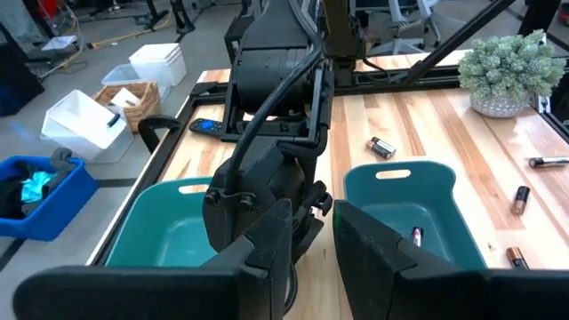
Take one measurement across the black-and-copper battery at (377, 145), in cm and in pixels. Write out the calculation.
Real size ≈ 5.1 cm
Edge pixels: (369, 140), (392, 155)
Size in pixels = sqrt((392 - 369)^2 + (155 - 140)^2) = 27 px
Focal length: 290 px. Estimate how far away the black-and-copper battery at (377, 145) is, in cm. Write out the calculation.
Distance from the camera = focal length * real size / size in pixels = 290 * 5.1 / 27 = 54.8 cm
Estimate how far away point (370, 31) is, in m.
2.450
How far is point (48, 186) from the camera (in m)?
1.648
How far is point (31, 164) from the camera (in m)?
1.823
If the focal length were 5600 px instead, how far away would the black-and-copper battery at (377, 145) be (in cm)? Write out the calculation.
Distance from the camera = focal length * real size / size in pixels = 5600 * 5.1 / 27 = 1057.8 cm
